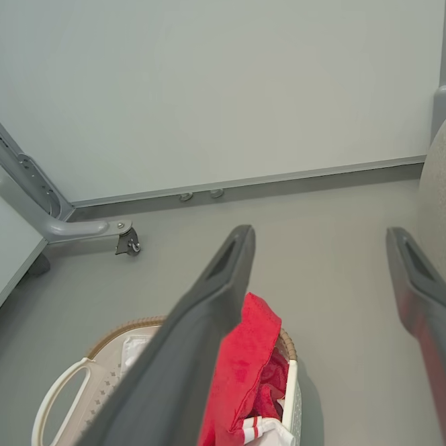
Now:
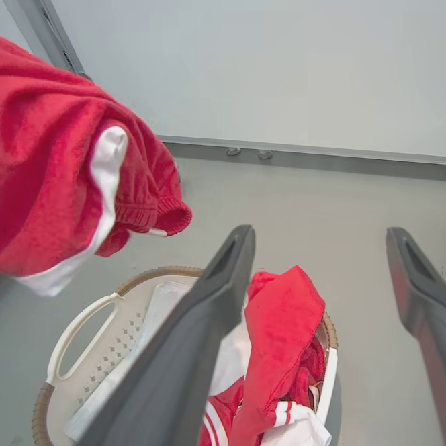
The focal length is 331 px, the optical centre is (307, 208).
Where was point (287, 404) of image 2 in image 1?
[253, 420]
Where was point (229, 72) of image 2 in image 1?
[163, 125]
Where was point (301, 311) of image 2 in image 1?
[259, 333]
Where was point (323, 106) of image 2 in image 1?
[258, 138]
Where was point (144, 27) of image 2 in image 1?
[74, 100]
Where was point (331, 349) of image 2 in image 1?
[291, 361]
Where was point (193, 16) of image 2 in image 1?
[117, 82]
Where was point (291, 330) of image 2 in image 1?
[251, 352]
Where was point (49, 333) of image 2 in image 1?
[32, 413]
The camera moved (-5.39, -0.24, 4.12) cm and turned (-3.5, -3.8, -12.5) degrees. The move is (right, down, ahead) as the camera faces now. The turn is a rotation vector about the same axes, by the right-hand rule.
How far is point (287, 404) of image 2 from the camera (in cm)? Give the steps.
Match in image 1: (253, 420)
Lens distortion: small
With the camera's turn undone = (253, 420) rotated by (3.5, 3.8, 12.5) degrees = (236, 377)
Parallax in x = 236 - 287 = -51 px
Pixels from centre = 236 - 307 = -71 px
Depth = (focal length * move right - pixels from centre * move ahead) / parallax = (331 * (-5.39) - (-71) * 4.12) / (-51) = (-1784.09 - (-292.52)) / (-51) = -1491.57 / (-51) = 29.2 cm
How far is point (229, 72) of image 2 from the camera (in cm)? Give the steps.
Match in image 1: (163, 125)
Lens distortion: small
With the camera's turn undone = (163, 125) rotated by (3.5, 3.8, 12.5) degrees = (209, 79)
Parallax in x = 209 - 229 = -20 px
Pixels from centre = 209 - 307 = -98 px
Depth = (focal length * move right - pixels from centre * move ahead) / parallax = (331 * (-5.39) - (-98) * 4.12) / (-20) = (-1784.09 - (-403.76)) / (-20) = -1380.33 / (-20) = 69.0 cm
